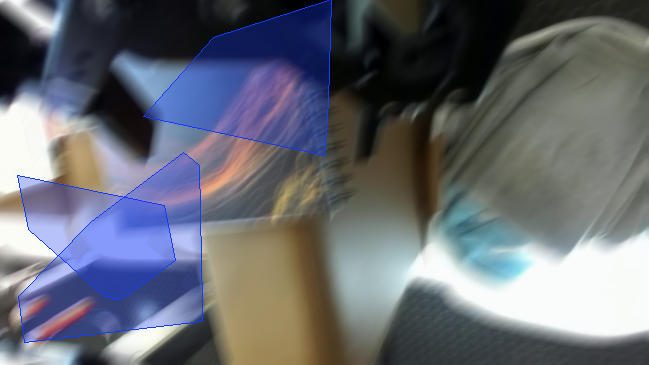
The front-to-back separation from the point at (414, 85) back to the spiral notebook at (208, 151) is 0.091 m.
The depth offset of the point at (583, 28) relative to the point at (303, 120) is 0.264 m.
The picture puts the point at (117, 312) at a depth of 1.479 m.
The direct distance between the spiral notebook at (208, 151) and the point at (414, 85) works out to 0.129 m.
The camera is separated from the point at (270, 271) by 0.258 m.
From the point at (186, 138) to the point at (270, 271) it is 0.108 m.
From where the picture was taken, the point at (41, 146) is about 0.699 m away.
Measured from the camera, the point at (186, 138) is 0.206 m away.
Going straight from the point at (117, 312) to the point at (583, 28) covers 1.682 m.
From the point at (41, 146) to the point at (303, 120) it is 0.734 m.
